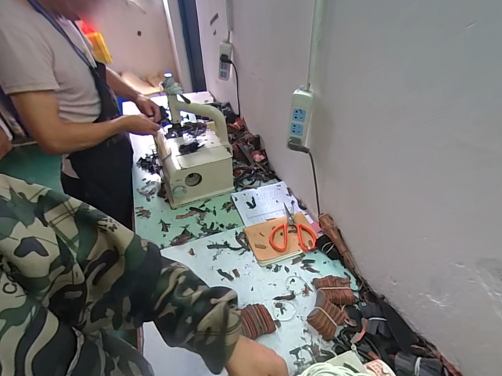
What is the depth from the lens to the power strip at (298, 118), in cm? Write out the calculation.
Edge pixels: (303, 87), (297, 145)
Real span parallel to the image plane ≈ 15.9 cm
Span in pixels = √((303 - 297)² + (145 - 87)²) = 58 px
Focal length ≈ 250 px
Depth = focal length · real span / span in pixels = 250 · 15.9 / 58 = 68.5 cm
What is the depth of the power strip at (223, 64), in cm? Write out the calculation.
Edge pixels: (226, 40), (224, 80)
Real span parallel to the image plane ≈ 18.7 cm
Span in pixels = √((226 - 224)² + (80 - 40)²) = 40 px
Depth = focal length · real span / span in pixels = 250 · 18.7 / 40 = 116.9 cm
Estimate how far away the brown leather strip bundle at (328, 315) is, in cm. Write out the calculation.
Edge pixels: (316, 295), (344, 323)
Real span parallel to the image plane ≈ 9.0 cm
Span in pixels = √((344 - 316)² + (323 - 295)²) = 40 px
Depth = focal length · real span / span in pixels = 250 · 9.0 / 40 = 56.2 cm
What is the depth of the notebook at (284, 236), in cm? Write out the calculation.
Edge pixels: (250, 249), (313, 228)
Real span parallel to the image plane ≈ 20.0 cm
Span in pixels = √((313 - 250)² + (249 - 228)²) = 66 px
Depth = focal length · real span / span in pixels = 250 · 20.0 / 66 = 75.8 cm
